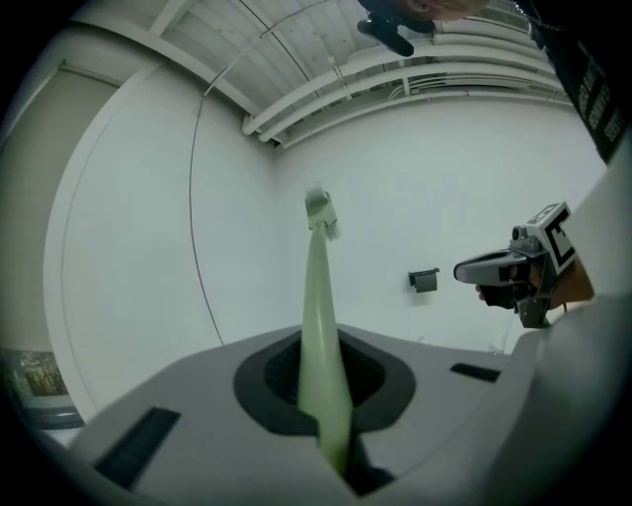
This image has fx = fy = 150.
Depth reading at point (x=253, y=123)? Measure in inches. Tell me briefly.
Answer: The depth is 40.7 inches.
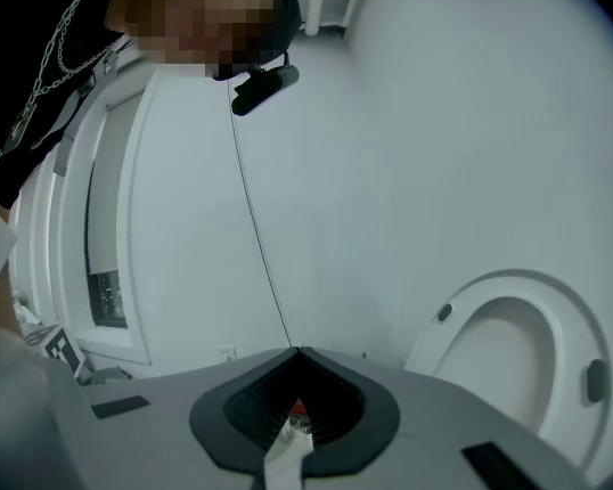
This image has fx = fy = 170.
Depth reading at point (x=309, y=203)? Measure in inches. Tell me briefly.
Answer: The depth is 31.6 inches.
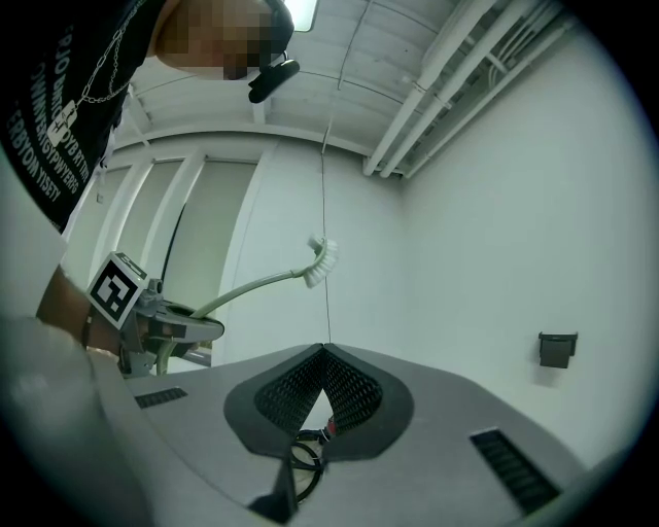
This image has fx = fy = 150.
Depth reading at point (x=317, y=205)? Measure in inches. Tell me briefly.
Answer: The depth is 51.9 inches.
